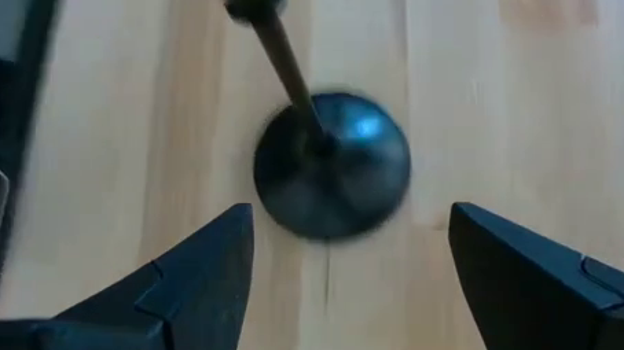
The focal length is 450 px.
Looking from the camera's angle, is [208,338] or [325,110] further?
[325,110]

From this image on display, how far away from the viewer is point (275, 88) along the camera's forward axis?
0.211 m

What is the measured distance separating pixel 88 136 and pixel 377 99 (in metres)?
0.141

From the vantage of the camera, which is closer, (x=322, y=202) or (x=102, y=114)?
(x=322, y=202)

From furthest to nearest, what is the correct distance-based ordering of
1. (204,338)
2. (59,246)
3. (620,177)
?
(59,246) > (620,177) > (204,338)

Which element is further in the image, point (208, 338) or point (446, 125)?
point (446, 125)

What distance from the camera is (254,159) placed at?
0.654 ft

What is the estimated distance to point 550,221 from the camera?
18.0cm

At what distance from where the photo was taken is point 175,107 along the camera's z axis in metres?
0.216

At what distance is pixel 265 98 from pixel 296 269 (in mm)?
80

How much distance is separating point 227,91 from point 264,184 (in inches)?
2.10

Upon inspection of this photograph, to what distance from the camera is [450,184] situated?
7.45 inches

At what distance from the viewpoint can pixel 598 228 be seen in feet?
0.581

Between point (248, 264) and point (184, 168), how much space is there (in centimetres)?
12.6

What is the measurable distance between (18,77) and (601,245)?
28.6 centimetres

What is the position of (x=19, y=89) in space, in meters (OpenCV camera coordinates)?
(-0.152, -0.044, 0.231)

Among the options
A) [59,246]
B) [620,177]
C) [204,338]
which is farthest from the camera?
[59,246]

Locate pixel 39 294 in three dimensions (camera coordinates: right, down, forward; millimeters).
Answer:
(-121, 53, 202)

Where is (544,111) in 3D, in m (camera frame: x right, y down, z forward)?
(0.101, -0.028, 0.191)

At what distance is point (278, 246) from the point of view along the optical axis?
0.193 m

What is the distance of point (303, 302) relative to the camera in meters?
0.186

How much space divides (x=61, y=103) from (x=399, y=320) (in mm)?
192

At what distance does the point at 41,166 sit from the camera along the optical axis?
218mm
